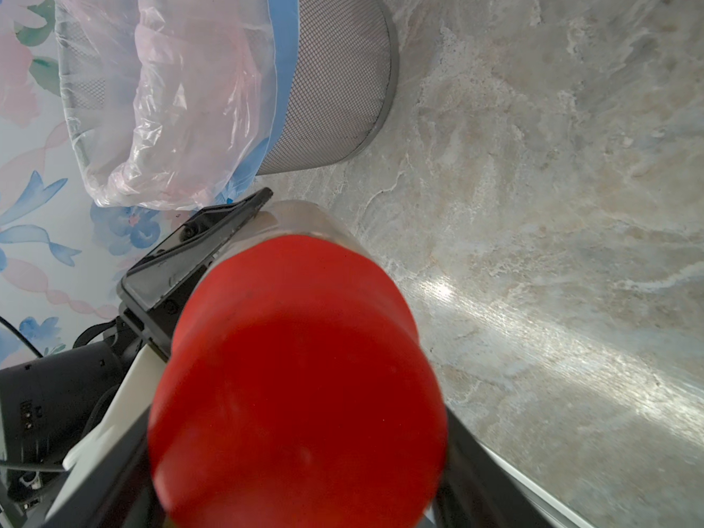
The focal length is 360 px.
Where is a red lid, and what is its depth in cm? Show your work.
Location: (299, 418)
Endpoints: (160, 382), (436, 382)
Apparent size = 436 - 160 = 276 px
True size ≈ 5.7 cm
Depth = focal length · true size / apparent size = 360 · 5.7 / 276 = 7.4 cm
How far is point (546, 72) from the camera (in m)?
0.301
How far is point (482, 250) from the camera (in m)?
0.353
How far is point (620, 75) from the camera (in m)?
0.267
